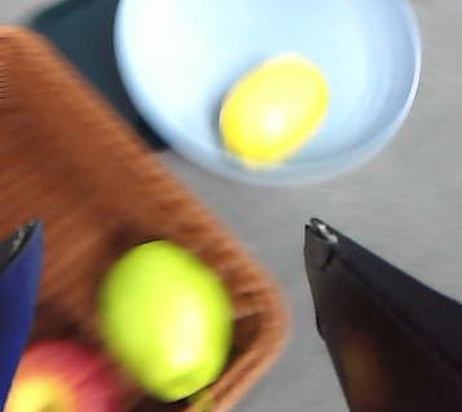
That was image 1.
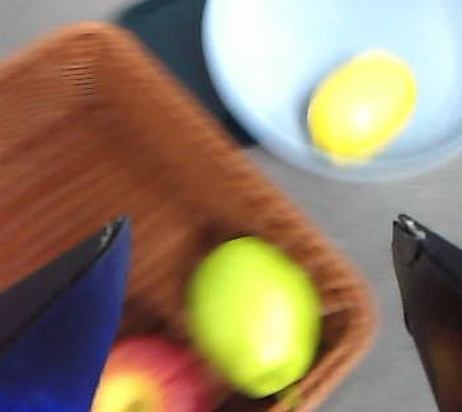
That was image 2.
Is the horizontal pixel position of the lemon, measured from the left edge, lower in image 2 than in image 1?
no
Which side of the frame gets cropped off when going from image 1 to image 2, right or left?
right
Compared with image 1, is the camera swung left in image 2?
yes
